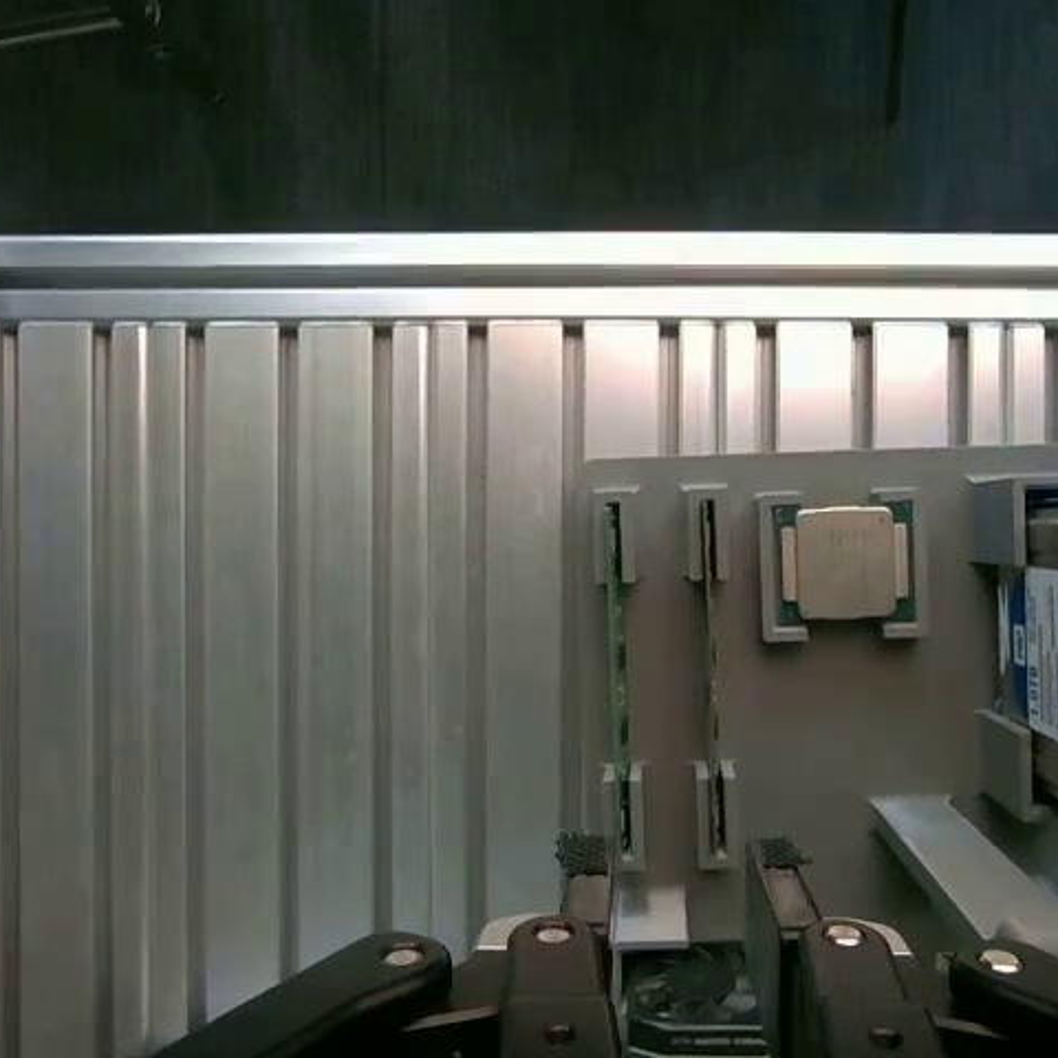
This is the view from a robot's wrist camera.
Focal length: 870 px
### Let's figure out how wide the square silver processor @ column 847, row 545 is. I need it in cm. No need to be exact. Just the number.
4

